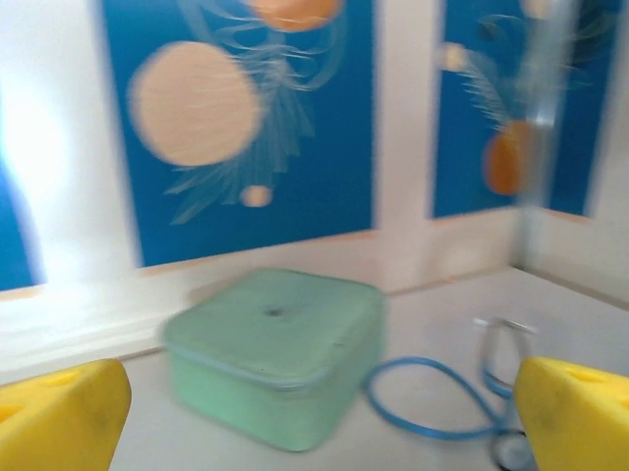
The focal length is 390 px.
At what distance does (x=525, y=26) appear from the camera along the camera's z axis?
762mm

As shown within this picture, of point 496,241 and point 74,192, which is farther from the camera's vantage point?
point 496,241

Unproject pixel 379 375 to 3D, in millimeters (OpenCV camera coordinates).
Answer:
(86, 187, 514)

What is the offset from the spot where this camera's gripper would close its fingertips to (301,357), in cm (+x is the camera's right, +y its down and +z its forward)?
(-1.6, 9.6, 31.7)

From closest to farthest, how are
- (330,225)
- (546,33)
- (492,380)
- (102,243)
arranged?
(492,380) → (102,243) → (330,225) → (546,33)

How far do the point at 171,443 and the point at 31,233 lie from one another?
32.9cm

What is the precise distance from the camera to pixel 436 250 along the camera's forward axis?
810 millimetres

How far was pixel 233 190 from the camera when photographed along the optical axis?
605 mm

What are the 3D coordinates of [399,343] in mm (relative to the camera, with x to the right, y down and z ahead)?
(128, 165, 585)

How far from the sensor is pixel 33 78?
0.467 m

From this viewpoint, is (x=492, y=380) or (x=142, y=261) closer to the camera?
(x=492, y=380)

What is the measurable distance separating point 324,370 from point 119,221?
0.362 m

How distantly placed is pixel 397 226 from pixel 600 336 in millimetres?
365

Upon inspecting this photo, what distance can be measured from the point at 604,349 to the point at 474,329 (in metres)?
0.176

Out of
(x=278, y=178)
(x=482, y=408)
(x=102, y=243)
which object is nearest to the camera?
(x=482, y=408)

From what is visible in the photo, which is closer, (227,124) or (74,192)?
(74,192)

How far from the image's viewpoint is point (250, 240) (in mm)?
637

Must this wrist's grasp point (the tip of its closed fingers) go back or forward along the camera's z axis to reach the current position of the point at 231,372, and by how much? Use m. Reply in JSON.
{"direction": "forward", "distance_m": 0.308}

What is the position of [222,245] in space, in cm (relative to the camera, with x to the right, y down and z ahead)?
(-14.8, 1.7, 61.9)

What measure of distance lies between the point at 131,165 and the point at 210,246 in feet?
0.545

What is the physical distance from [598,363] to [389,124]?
1.582 feet

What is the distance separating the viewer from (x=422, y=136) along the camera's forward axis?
727mm

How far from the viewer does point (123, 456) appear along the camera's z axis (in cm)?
40.3

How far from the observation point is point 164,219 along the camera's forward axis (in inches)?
22.54

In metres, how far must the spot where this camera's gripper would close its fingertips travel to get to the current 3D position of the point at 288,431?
0.342

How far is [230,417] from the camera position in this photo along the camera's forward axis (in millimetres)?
421

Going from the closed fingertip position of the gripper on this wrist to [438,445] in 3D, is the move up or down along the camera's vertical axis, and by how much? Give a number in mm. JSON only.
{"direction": "down", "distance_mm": 186}
